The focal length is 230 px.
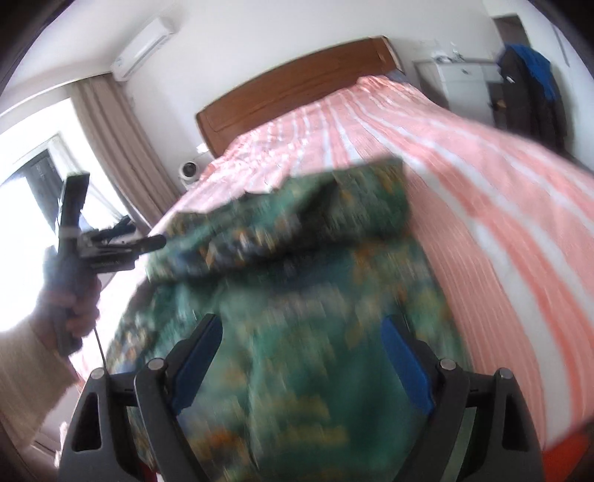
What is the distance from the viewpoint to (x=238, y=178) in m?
0.96

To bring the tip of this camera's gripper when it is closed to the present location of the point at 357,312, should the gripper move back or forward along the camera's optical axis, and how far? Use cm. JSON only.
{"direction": "forward", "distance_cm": 6.0}

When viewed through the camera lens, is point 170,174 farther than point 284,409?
Yes

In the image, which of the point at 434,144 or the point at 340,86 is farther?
the point at 340,86

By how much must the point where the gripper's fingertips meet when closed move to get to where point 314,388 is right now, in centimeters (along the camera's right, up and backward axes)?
(1.0, -6.4, -2.3)

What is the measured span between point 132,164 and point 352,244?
99.73 inches

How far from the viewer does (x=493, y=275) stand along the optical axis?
0.16 meters

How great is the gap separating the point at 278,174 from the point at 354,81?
4.477ft

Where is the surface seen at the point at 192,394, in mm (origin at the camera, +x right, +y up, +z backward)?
(-41, -53, -69)

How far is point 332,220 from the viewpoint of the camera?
27.0cm

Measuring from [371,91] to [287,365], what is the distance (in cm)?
180.5

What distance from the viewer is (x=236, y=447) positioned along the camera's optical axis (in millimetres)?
129

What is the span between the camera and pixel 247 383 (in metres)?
0.18

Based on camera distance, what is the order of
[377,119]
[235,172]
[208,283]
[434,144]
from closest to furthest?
[208,283] → [434,144] → [377,119] → [235,172]

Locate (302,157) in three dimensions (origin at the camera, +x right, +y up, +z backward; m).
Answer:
(0.009, 0.365, -0.796)

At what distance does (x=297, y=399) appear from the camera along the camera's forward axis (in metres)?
0.15

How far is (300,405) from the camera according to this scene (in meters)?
0.14

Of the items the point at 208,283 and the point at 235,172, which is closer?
the point at 208,283

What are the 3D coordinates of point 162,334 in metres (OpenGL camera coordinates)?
(-0.202, -0.117, -0.279)

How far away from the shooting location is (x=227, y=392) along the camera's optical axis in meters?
0.17

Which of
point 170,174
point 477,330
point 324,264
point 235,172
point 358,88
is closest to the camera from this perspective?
point 477,330

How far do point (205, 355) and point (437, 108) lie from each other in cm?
131.6

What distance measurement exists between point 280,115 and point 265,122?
0.478 ft

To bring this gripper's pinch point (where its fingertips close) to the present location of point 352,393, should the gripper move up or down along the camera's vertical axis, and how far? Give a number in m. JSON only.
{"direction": "down", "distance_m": 0.062}

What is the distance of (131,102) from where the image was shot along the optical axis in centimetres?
164.1

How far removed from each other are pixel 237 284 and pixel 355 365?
0.626 ft

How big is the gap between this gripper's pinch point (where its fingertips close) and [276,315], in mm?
101
